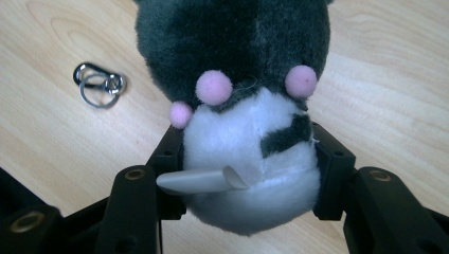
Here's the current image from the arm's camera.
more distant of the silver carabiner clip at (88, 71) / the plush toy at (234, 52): the silver carabiner clip
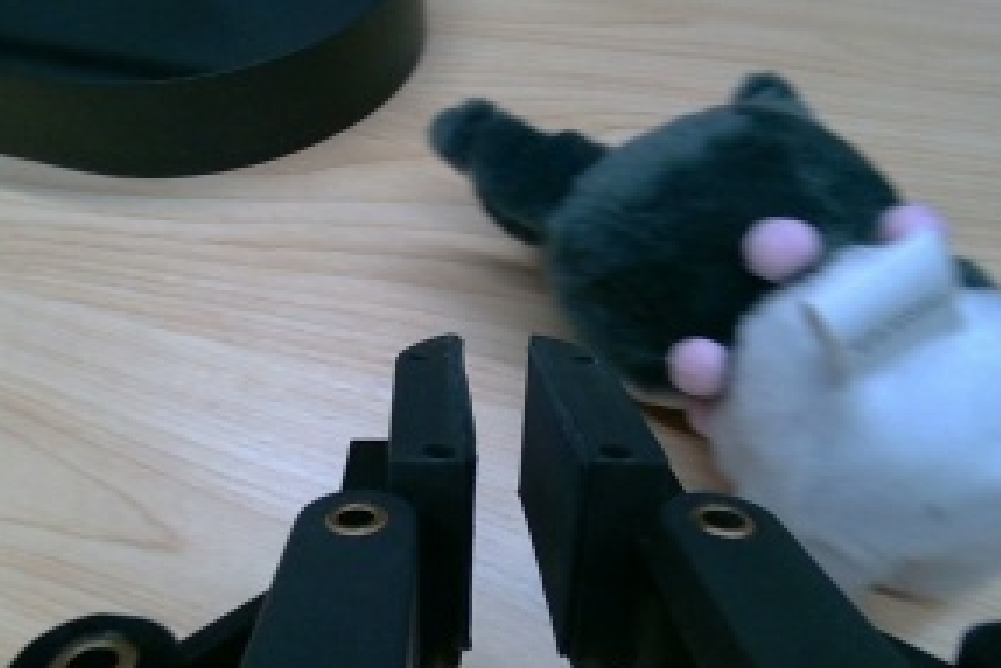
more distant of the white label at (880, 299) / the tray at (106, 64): the tray
